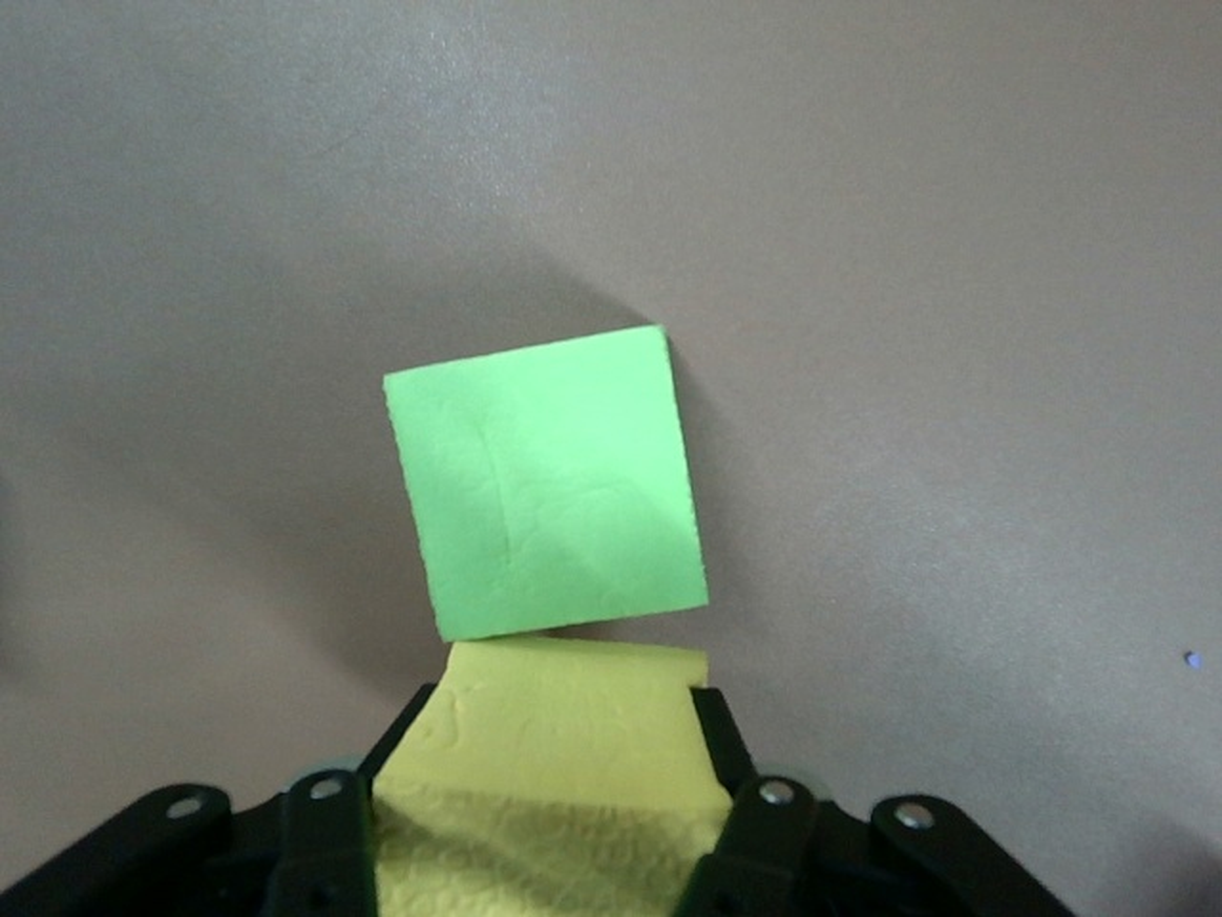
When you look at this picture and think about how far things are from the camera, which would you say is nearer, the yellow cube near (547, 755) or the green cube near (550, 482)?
The yellow cube
